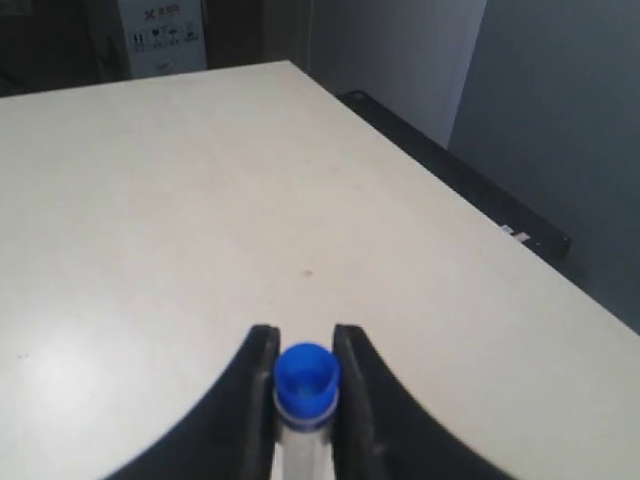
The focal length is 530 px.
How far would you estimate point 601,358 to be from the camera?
0.388 metres

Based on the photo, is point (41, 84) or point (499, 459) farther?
point (41, 84)

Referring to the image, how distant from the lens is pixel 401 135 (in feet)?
3.287

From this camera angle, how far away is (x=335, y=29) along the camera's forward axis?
1.245 m

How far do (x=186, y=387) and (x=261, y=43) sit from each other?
4.888ft

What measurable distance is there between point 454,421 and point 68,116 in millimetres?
501

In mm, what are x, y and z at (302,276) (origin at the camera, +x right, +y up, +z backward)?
(-14, -29, -423)

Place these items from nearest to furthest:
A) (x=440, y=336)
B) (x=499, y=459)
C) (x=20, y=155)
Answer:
(x=499, y=459) → (x=440, y=336) → (x=20, y=155)

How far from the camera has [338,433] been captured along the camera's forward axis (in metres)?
0.104

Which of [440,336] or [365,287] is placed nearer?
[440,336]

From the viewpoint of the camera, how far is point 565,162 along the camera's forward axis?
0.770 metres

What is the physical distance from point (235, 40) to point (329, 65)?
432mm

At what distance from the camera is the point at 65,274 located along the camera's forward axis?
40.4 cm

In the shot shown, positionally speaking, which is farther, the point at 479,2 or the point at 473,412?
the point at 479,2

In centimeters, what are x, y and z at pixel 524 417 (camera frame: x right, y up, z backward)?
(12.8, -11.1, -34.5)

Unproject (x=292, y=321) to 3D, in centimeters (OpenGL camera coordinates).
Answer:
(-2.0, -5.9, -38.6)

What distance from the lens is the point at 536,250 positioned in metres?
0.774

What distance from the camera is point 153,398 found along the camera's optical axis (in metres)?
0.332

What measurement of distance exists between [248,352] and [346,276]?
32.8cm

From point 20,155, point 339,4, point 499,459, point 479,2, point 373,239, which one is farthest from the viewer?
point 339,4

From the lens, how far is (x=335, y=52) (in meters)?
1.275

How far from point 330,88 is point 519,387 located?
1097 mm

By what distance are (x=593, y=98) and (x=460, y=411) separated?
0.535 m
